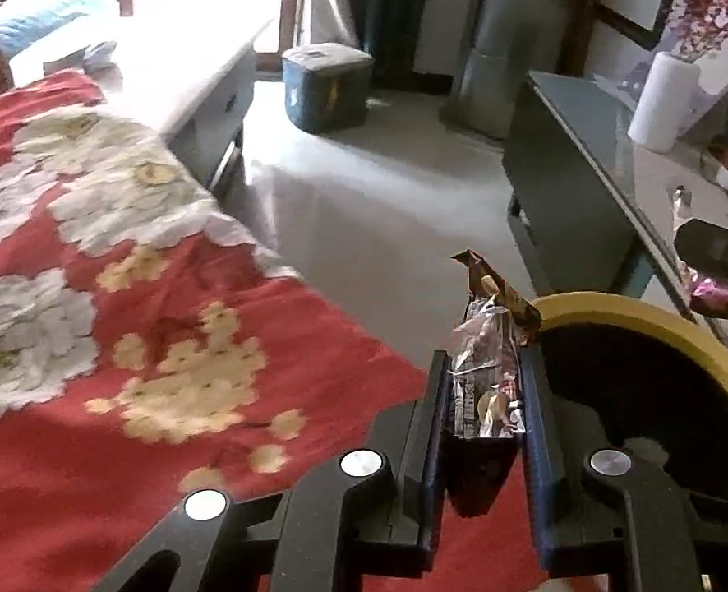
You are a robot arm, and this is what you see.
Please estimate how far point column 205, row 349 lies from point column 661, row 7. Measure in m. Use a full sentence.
Point column 205, row 349 and point column 661, row 7 sit about 1.522 m from each other.
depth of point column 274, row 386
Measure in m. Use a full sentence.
In camera coordinates, point column 274, row 386 has a depth of 0.252 m.
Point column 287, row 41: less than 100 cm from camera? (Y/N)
N
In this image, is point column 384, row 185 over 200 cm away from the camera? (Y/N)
N
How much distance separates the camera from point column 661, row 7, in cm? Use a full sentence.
Point column 661, row 7 lies at roughly 111.0 cm from the camera.
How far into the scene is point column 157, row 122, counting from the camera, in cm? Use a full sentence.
The depth of point column 157, row 122 is 79.6 cm.
